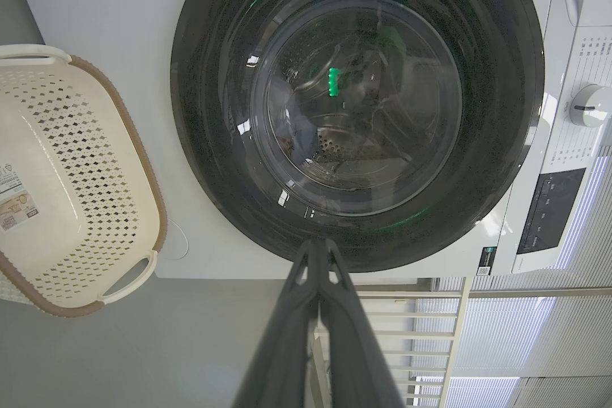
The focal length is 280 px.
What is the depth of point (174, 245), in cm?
51.5
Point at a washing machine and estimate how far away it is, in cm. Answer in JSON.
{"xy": [362, 122], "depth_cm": 40.4}
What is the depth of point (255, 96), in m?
0.389
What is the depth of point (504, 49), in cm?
29.0
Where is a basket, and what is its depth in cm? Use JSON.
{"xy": [66, 219], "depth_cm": 41.0}
